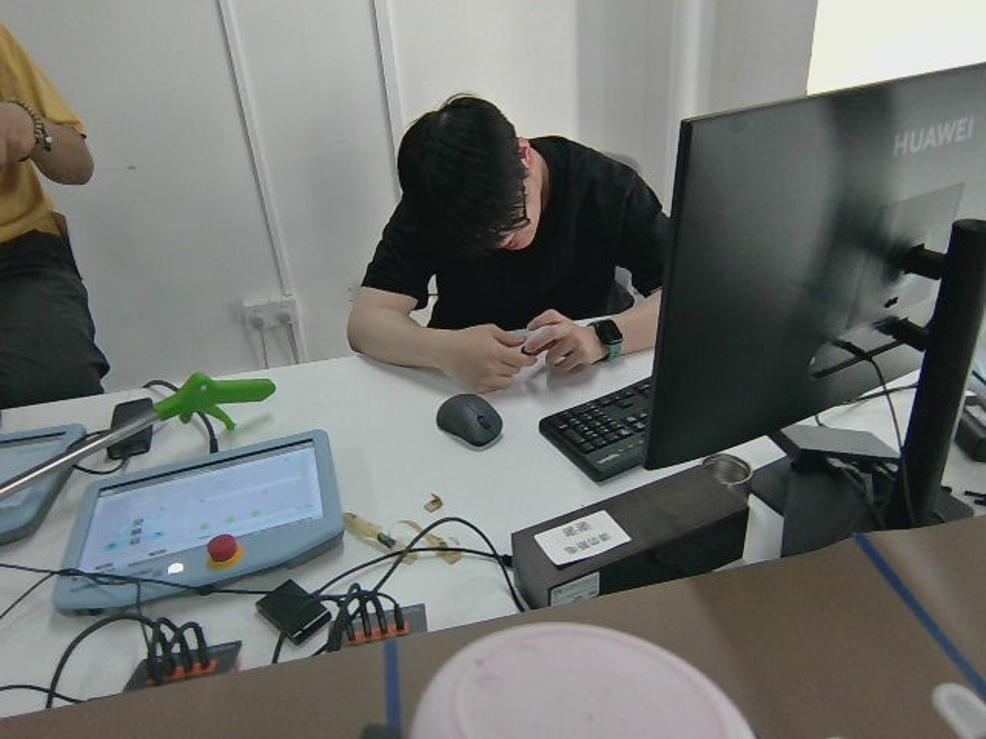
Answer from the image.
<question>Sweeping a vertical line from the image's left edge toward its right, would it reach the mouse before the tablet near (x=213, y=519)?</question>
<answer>no</answer>
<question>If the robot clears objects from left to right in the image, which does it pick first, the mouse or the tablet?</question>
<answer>the tablet</answer>
